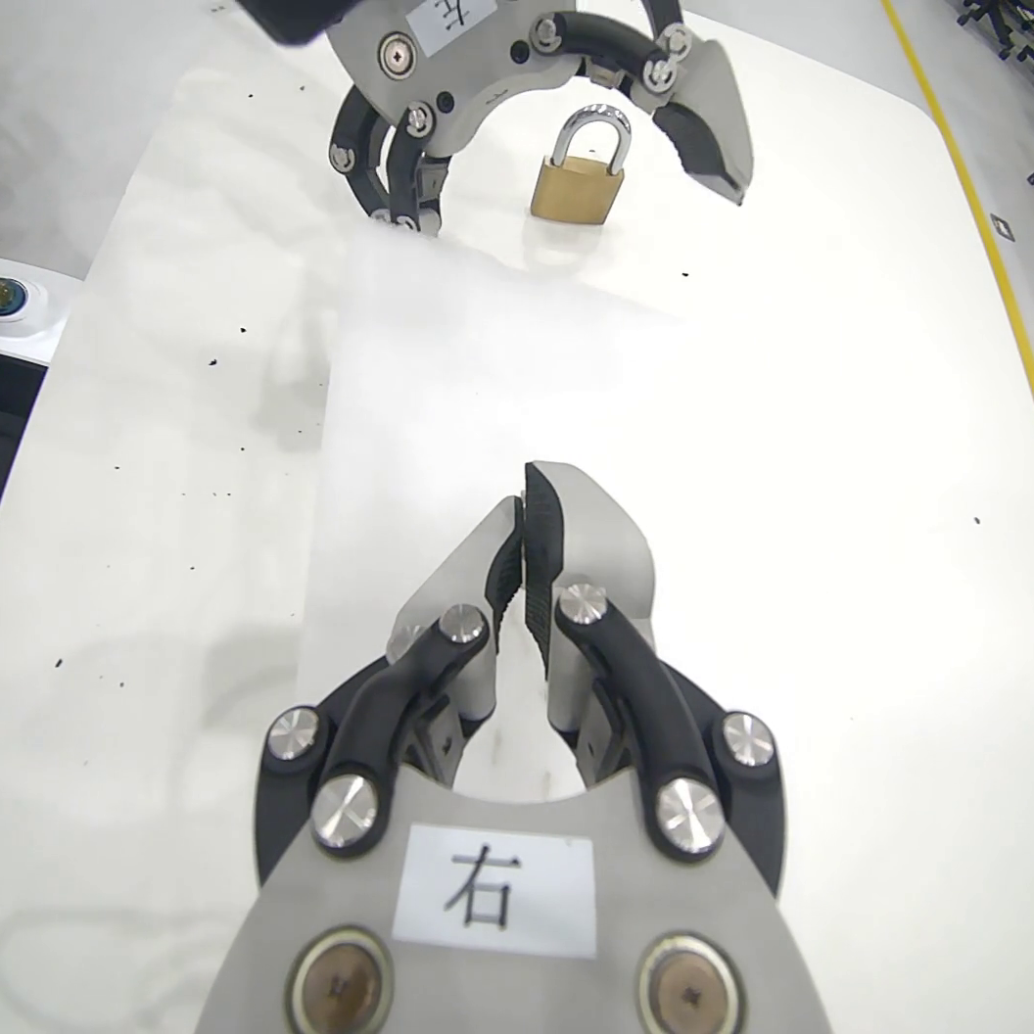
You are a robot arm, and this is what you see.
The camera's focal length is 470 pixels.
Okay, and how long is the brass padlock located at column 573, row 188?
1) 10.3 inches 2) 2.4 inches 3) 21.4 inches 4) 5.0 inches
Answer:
2
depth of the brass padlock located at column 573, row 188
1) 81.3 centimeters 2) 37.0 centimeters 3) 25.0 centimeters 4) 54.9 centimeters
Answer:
3
